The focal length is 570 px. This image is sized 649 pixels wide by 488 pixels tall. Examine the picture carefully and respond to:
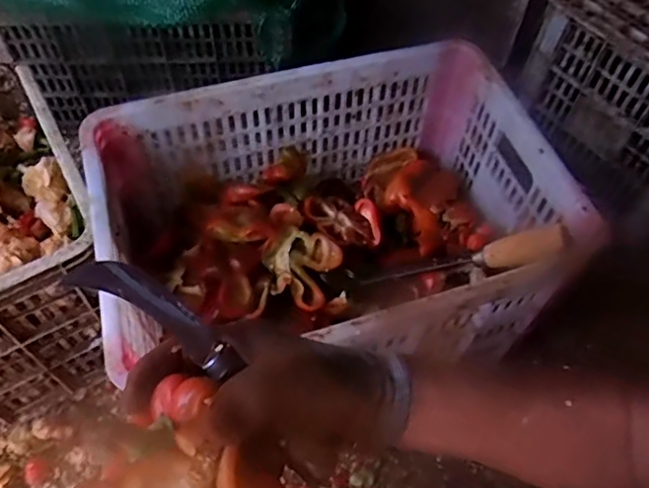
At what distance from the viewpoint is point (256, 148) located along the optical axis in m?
0.793

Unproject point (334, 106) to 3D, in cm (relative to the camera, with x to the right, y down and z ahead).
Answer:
(1.4, -18.9, 78.0)

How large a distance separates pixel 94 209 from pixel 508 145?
1.655 feet

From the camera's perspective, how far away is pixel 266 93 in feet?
2.358

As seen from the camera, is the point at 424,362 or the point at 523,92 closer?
the point at 424,362

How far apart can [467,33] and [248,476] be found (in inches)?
45.99

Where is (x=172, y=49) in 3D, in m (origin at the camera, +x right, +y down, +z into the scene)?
(-0.244, -0.311, 0.909)

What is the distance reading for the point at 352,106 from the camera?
79.2cm

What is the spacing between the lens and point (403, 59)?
2.487 feet

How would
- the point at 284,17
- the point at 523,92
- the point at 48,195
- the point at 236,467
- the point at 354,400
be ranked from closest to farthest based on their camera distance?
the point at 236,467, the point at 354,400, the point at 48,195, the point at 284,17, the point at 523,92

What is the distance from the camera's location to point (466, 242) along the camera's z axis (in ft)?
2.527

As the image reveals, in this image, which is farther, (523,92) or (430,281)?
(523,92)

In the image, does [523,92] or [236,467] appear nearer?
[236,467]

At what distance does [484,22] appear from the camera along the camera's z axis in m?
1.153

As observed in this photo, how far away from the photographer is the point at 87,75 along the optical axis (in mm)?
961

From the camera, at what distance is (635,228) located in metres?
0.922

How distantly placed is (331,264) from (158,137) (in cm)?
27.4

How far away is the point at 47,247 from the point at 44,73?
0.463m

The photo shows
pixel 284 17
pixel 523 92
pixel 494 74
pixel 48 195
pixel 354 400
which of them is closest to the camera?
pixel 354 400

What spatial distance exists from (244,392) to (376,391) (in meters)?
0.088

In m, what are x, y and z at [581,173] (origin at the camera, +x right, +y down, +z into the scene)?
(0.426, -0.117, 0.939)

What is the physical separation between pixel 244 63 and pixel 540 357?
67.0 cm

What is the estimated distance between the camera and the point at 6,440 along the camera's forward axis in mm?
752
